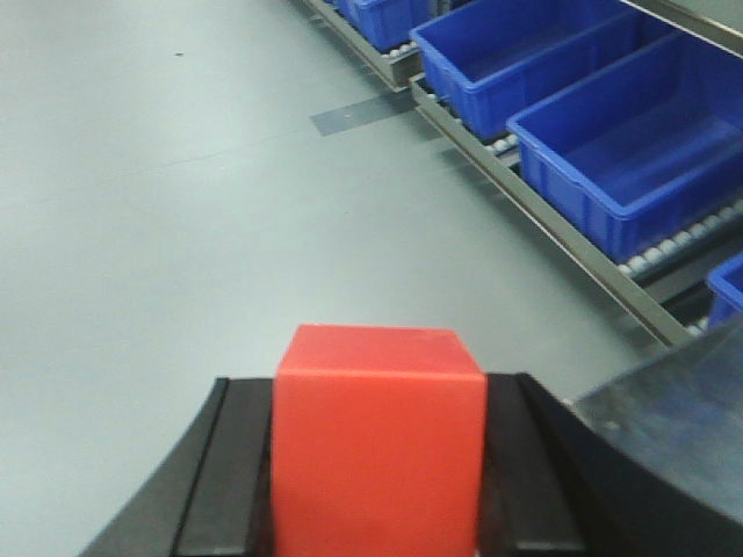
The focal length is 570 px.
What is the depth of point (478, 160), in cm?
141.7
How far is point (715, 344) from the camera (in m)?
0.386
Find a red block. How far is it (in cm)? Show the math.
Position in the image: (380, 406)
Edge pixels: (273, 440), (482, 446)
Apparent size = sqrt((482 - 273)^2 + (446 - 440)^2) = 209 px
Real size ≈ 3.5 cm
Distance = focal length * real size / apparent size = 570 * 3.5 / 209 = 9.5 cm
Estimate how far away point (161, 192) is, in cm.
169.6
